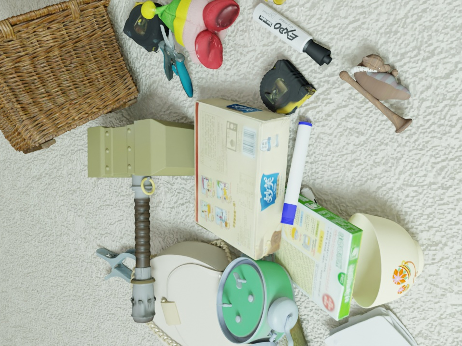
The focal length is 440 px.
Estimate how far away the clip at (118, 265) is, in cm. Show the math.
Edges: (96, 252), (135, 252)
Actual span ≈ 8.3 cm
Span in pixels = 135 - 96 = 39 px
Depth = focal length · actual span / span in pixels = 440 · 8.3 / 39 = 93.6 cm
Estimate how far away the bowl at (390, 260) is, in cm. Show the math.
Edges: (367, 214), (367, 308)
Actual span ≈ 12.1 cm
Span in pixels = 308 - 214 = 94 px
Depth = focal length · actual span / span in pixels = 440 · 12.1 / 94 = 56.6 cm
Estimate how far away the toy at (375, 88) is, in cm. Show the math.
Edges: (343, 70), (404, 130)
Actual span ≈ 10.2 cm
Span in pixels = √((404 - 343)² + (130 - 70)²) = 86 px
Depth = focal length · actual span / span in pixels = 440 · 10.2 / 86 = 52.2 cm
